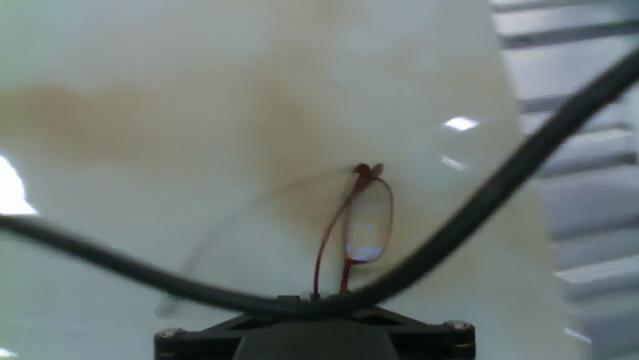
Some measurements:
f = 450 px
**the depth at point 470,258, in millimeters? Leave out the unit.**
272

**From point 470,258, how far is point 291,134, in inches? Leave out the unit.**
5.1

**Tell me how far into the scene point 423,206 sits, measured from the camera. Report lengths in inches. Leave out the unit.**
10.6

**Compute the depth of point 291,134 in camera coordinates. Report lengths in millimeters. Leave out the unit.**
259

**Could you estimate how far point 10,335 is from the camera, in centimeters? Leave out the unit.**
24.4

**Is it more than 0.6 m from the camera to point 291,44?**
No

